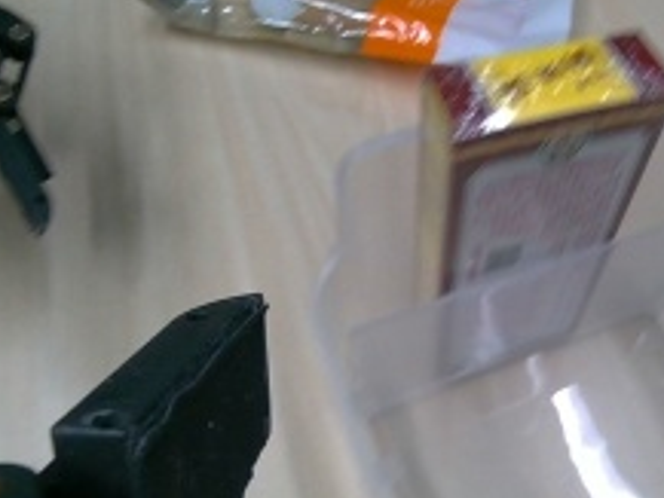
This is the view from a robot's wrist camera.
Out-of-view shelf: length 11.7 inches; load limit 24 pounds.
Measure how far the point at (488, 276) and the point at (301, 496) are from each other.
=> around 99 millimetres
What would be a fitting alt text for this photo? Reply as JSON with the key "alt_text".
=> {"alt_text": "Blurry close-up of a dark gripper above a pale wood-grain surface, near a clear container and a maroon and yellow box"}
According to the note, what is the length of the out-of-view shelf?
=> 11.7 inches
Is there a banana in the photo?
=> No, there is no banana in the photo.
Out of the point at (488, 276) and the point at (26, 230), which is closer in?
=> the point at (488, 276)
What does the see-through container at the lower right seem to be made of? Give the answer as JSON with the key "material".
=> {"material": "clear plastic"}
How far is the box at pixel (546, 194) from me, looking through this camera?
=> around 170 millimetres
